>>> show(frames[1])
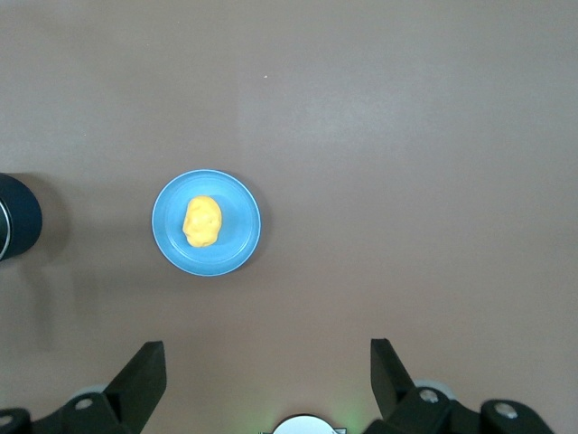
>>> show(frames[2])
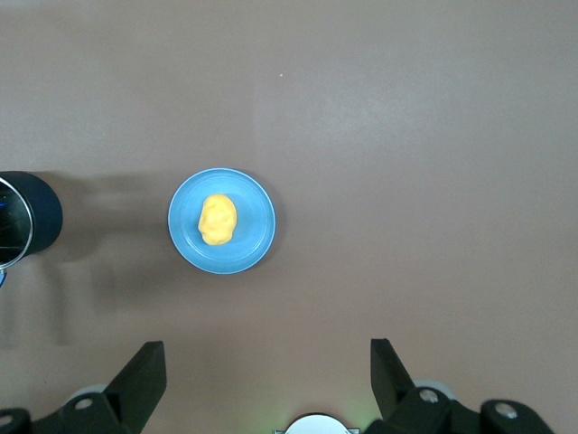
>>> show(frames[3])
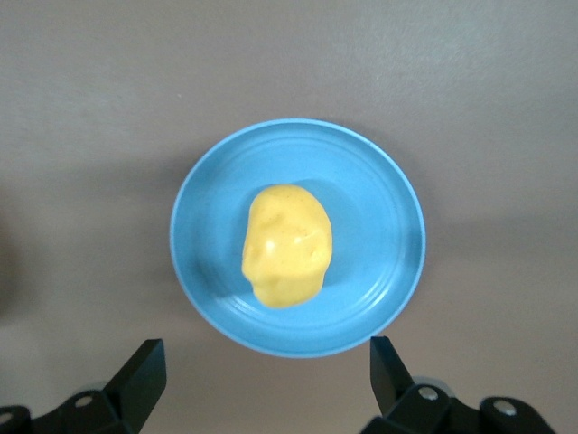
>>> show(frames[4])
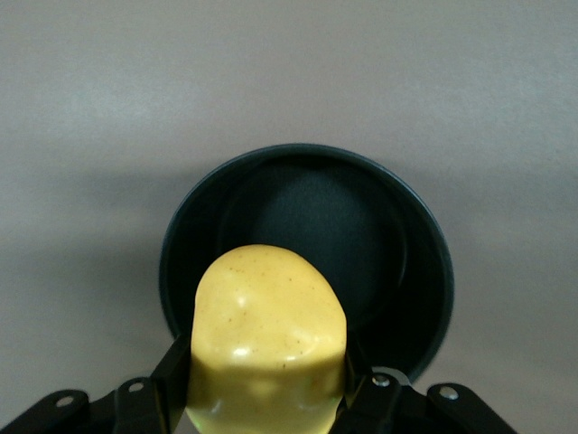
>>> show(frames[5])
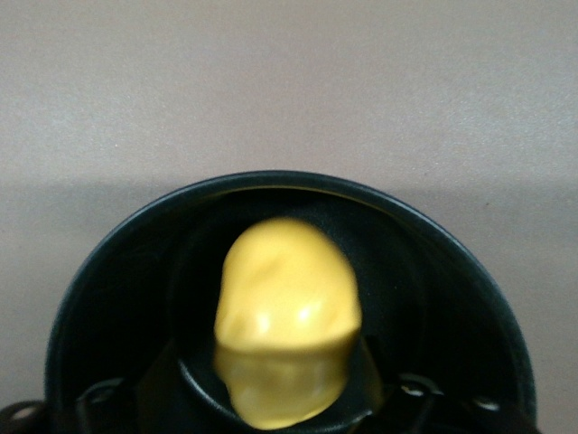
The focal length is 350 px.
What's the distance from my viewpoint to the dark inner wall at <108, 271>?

About 13.3 cm

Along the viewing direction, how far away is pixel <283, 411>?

About 13.6 cm

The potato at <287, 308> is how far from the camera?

About 12.9 cm

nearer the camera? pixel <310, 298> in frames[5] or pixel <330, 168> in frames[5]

Pixel <310, 298> in frames[5]

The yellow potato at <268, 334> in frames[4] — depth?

About 12.9 cm

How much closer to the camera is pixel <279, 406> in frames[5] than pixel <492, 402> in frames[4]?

15.8 cm

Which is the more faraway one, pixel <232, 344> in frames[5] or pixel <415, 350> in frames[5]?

Pixel <415, 350> in frames[5]

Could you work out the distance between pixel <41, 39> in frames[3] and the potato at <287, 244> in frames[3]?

About 24.9 cm

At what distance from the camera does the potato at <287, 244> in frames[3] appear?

About 23.9 cm

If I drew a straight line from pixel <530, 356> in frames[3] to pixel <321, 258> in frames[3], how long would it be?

About 23.1 cm

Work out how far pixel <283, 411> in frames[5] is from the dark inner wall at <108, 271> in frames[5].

About 8.7 cm

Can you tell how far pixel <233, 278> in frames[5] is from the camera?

About 13.9 cm

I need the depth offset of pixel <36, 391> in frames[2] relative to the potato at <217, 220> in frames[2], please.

About 14.5 cm

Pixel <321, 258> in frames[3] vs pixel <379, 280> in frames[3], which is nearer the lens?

Pixel <321, 258> in frames[3]

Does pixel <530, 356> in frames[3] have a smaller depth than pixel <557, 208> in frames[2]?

Yes

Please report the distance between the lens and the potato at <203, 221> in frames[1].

About 60.1 cm

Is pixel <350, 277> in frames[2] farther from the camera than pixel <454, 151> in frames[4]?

Yes

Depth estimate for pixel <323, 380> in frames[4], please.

About 12.9 cm

